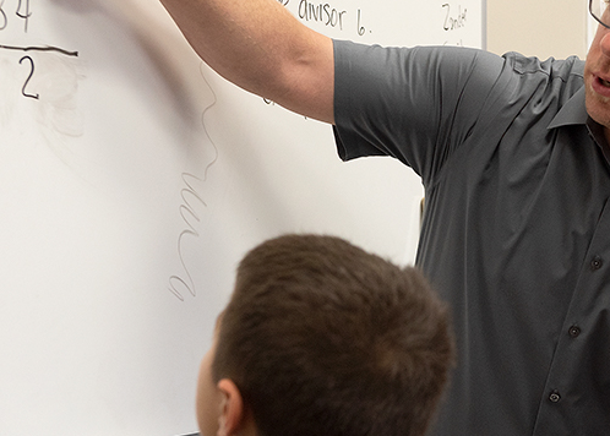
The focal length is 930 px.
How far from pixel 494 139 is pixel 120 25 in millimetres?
560

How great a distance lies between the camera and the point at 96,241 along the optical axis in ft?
3.57

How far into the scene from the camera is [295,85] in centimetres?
120

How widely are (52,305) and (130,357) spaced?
5.1 inches

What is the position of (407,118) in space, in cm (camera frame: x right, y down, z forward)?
(14, -14, 130)

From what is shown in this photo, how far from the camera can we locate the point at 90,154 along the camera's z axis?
1.08 m

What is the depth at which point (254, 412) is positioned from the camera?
77 centimetres

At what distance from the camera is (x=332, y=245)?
2.58 ft

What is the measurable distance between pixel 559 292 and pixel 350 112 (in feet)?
1.31

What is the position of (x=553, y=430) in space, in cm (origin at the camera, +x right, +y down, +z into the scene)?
(35, 30, 132)

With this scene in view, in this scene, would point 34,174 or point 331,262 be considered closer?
point 331,262

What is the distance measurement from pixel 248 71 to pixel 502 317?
0.52 meters

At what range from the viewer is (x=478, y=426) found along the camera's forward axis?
135cm

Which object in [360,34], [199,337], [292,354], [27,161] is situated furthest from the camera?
[360,34]

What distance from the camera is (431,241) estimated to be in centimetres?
140

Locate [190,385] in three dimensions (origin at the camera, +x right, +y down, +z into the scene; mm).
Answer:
(-144, 211, 1202)

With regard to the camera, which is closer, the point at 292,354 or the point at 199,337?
the point at 292,354

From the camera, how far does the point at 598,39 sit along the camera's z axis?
1.29 m

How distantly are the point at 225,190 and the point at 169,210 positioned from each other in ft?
0.33

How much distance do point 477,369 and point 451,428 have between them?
0.31ft

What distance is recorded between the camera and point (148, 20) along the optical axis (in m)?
1.15

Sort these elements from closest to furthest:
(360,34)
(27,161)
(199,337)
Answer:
(27,161), (199,337), (360,34)

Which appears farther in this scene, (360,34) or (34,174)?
(360,34)
